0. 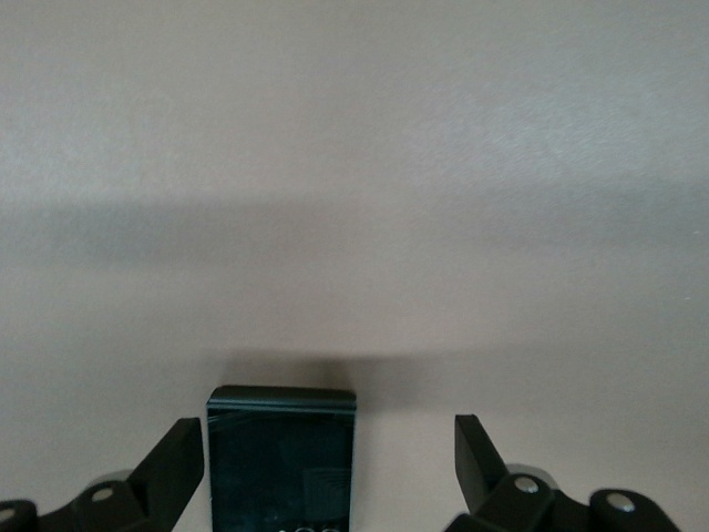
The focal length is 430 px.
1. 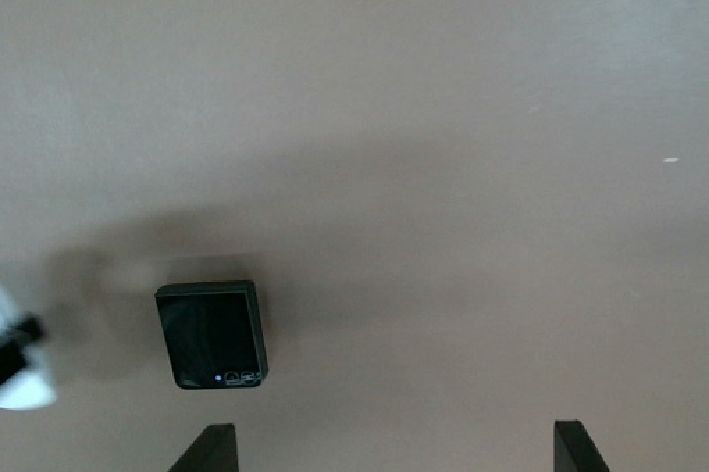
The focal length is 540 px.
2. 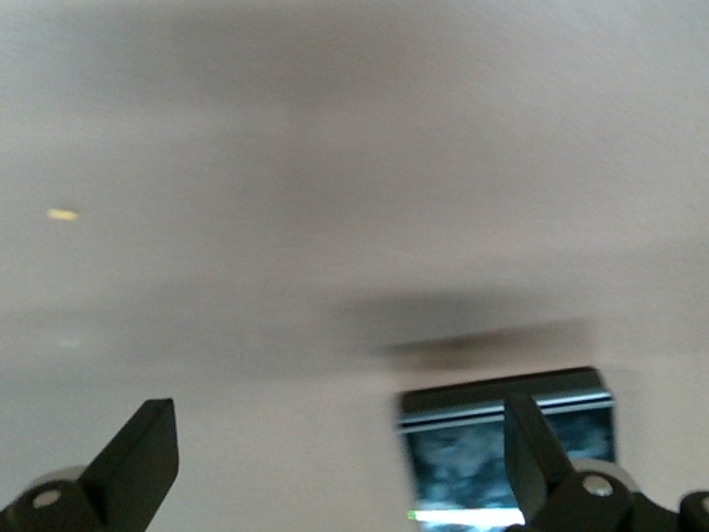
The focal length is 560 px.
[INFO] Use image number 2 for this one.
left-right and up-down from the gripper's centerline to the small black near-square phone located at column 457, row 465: 1.5 in right; 1.3 in down
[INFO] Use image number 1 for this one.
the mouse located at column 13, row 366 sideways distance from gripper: 11.6 in left
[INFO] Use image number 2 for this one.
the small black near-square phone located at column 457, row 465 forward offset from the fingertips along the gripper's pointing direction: 1.0 in
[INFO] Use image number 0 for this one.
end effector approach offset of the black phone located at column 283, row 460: 1.4 in
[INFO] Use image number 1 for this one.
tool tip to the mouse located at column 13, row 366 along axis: 8.9 in
